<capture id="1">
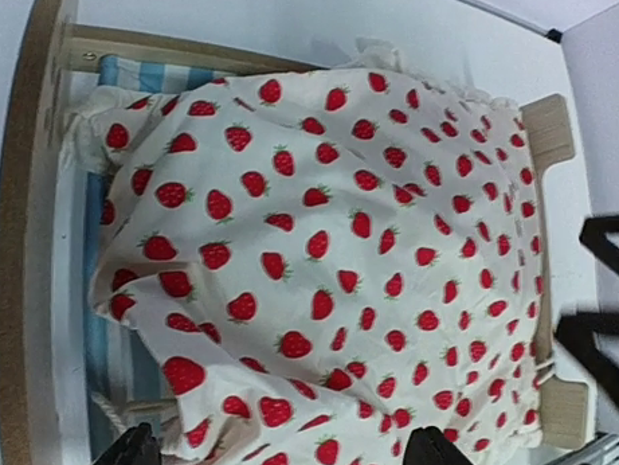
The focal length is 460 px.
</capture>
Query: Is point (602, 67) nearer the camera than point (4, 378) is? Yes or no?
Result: No
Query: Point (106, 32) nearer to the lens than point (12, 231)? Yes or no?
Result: No
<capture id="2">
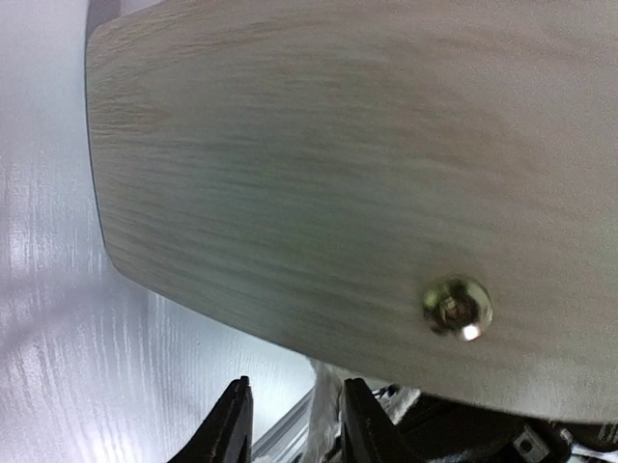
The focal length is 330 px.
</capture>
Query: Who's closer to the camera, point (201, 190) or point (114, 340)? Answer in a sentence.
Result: Of point (201, 190) and point (114, 340), the camera is closer to point (201, 190).
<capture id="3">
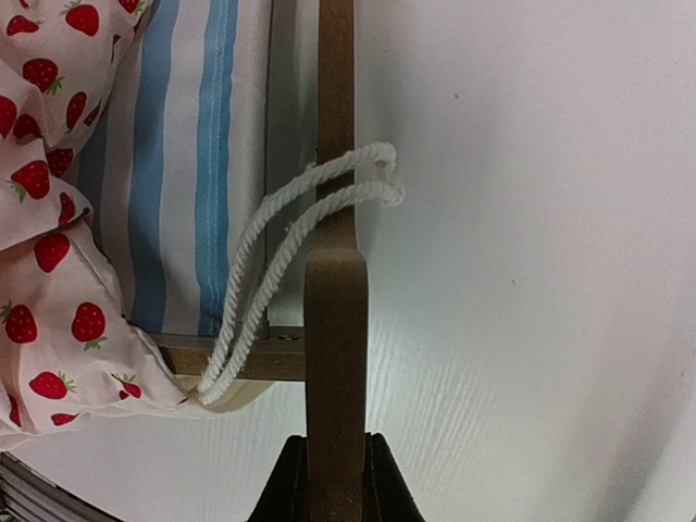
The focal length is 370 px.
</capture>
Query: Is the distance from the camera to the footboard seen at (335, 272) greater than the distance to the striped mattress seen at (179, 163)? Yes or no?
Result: No
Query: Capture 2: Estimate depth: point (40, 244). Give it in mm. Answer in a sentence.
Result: From where the picture was taken, point (40, 244) is about 74 millimetres away.
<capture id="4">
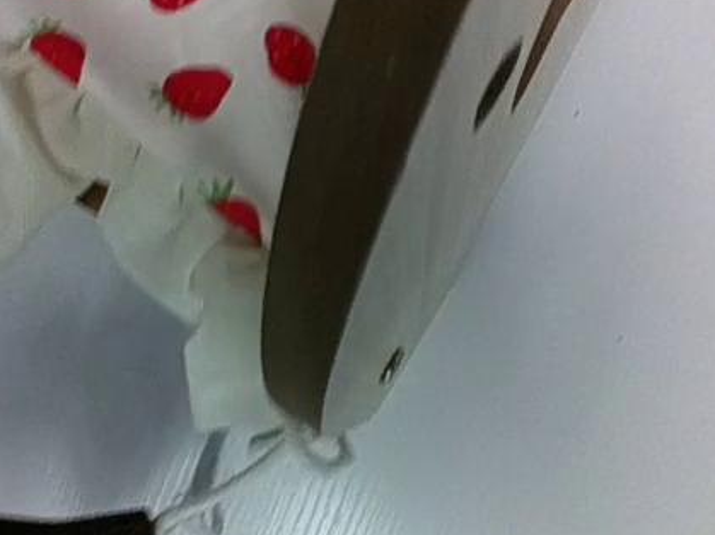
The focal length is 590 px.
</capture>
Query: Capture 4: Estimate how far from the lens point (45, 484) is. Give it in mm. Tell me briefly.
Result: Along the camera's viewing axis, point (45, 484) is 264 millimetres out.
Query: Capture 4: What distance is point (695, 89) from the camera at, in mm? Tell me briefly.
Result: The camera sees point (695, 89) at a depth of 292 millimetres.
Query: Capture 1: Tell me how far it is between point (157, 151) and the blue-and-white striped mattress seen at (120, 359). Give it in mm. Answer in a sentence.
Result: The direct distance between point (157, 151) and the blue-and-white striped mattress seen at (120, 359) works out to 147 millimetres.
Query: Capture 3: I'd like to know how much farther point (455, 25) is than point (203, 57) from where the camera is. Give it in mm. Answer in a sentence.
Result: The camera's distance to point (455, 25) is greater than its distance to point (203, 57) by 39 millimetres.
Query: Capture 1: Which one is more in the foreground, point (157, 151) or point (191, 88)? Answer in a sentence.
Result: In the comparison between point (157, 151) and point (191, 88), the closer to the camera is point (157, 151).
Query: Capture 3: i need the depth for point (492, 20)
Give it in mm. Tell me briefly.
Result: The camera depth at point (492, 20) is 199 millimetres.
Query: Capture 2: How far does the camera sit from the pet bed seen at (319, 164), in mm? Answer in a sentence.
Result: Measured from the camera, the pet bed seen at (319, 164) is 53 millimetres away.
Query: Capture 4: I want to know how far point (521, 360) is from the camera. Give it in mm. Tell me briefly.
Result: In camera coordinates, point (521, 360) has a depth of 270 millimetres.
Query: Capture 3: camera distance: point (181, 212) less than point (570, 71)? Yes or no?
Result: Yes
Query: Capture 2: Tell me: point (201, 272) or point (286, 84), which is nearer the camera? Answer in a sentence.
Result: In the comparison between point (201, 272) and point (286, 84), the closer to the camera is point (286, 84).
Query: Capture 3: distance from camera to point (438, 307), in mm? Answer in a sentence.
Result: From where the picture was taken, point (438, 307) is about 223 millimetres away.
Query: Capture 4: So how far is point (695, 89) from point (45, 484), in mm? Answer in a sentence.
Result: A string stretched from point (695, 89) to point (45, 484) would measure 422 millimetres.
